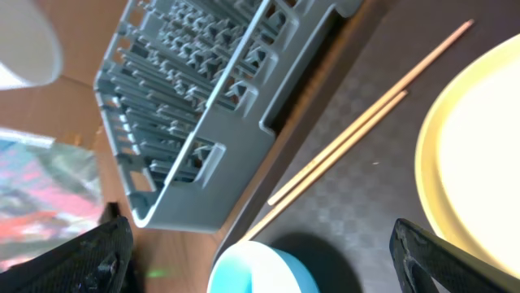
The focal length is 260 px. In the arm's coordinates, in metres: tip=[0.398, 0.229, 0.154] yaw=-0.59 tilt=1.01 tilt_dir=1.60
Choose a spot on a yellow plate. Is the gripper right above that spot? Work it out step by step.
Yellow plate: pixel (472, 216)
Spot straight below the gripper: (396, 239)
Error right in the image ≈ 0.051 m
Error up in the image ≈ 0.016 m
Image right, in the arm's axes = (cos(yaw), sin(yaw)) = (cos(-0.59), sin(-0.59)) = (0.831, -0.556)
Image up, in the arm's axes = (-sin(yaw), cos(yaw)) = (0.556, 0.831)
Move = error right · image right + error up · image up = 0.051 · (0.831, -0.556) + 0.016 · (0.556, 0.831) = (0.051, -0.015) m
New position = tip + move = (0.398, 0.229) + (0.051, -0.015) = (0.449, 0.214) m
Distance to move = √(0.051² + (-0.015)²) = 0.053 m
Lined up (within 0.02 m)? 0.053 ≥ 0.02, so no
